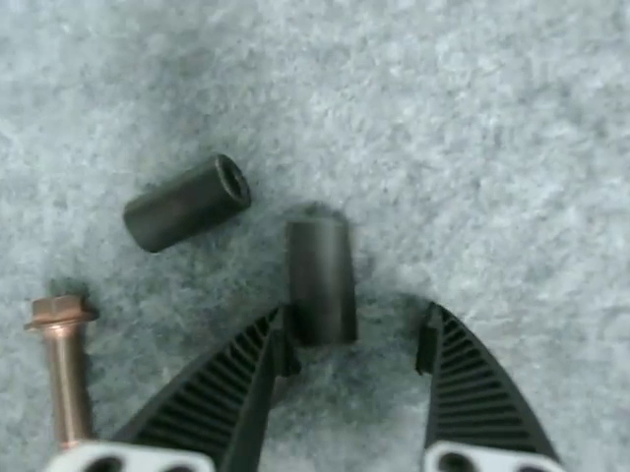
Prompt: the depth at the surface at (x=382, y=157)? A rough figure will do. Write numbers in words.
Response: Thirteen centimetres.

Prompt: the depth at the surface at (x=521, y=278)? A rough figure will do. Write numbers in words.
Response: Eleven centimetres.

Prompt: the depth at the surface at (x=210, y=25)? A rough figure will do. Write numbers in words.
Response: Fourteen centimetres.

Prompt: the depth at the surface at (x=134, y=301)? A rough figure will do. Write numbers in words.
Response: Fourteen centimetres.

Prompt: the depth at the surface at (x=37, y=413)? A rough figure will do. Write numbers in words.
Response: Fifteen centimetres.

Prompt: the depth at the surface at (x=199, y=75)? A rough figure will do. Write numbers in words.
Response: Fourteen centimetres.

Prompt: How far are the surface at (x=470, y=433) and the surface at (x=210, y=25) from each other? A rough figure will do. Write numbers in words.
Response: Fourteen centimetres.

